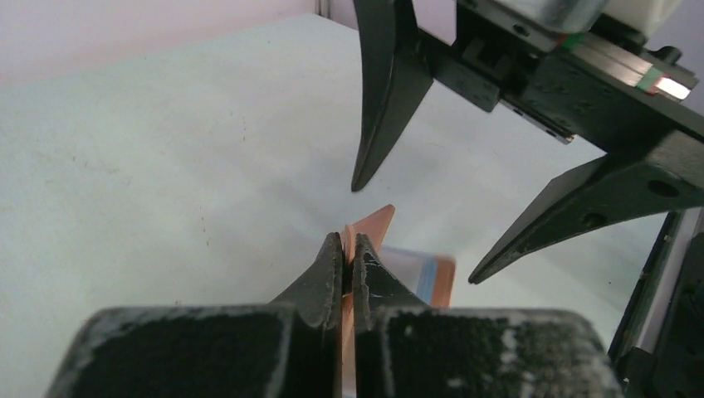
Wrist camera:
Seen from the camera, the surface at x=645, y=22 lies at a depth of 4 inches.
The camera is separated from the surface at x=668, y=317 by 11 inches.
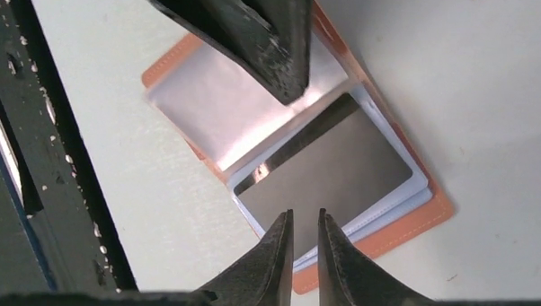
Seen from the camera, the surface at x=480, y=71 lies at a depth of 7 inches.
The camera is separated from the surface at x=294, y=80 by 7 inches.
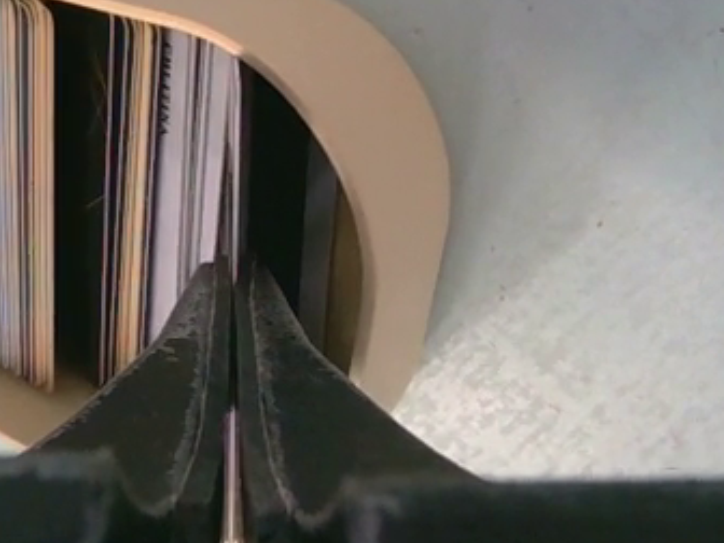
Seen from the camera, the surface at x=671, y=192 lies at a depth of 6 inches.
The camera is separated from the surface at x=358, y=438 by 3 inches.
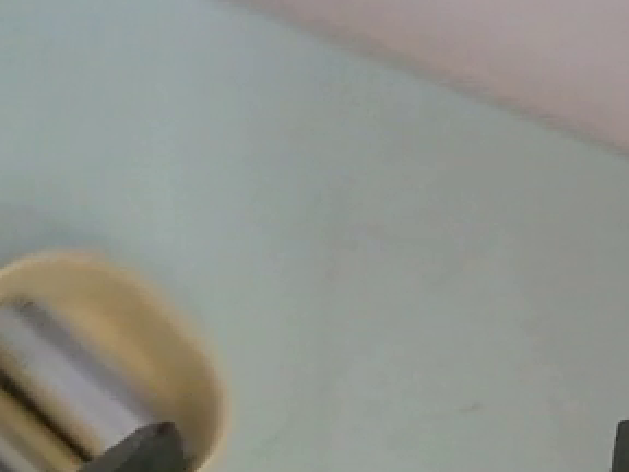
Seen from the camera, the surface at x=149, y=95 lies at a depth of 18 inches.
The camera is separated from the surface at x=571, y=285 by 20 inches.
